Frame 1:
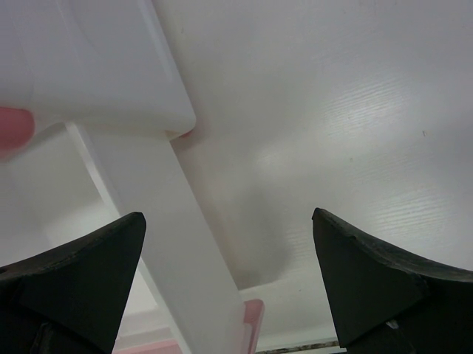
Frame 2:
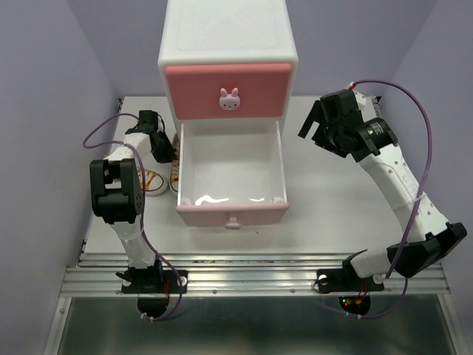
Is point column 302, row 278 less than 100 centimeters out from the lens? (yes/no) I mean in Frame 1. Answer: Yes.
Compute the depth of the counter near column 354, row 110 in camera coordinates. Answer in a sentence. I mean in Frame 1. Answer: In camera coordinates, the counter near column 354, row 110 has a depth of 37.8 centimeters.
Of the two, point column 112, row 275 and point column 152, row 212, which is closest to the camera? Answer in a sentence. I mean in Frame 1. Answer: In the comparison between point column 112, row 275 and point column 152, row 212, the closer to the camera is point column 112, row 275.
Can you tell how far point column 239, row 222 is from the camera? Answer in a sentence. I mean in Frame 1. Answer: Point column 239, row 222 appears at a camera distance of 43.7 centimeters.
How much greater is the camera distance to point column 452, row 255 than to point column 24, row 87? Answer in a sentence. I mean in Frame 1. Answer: Point column 452, row 255 sits deeper in the scene than point column 24, row 87, by 21.1 centimeters.
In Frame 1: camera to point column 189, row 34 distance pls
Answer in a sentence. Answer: Point column 189, row 34 sits 42.6 centimeters from the camera.
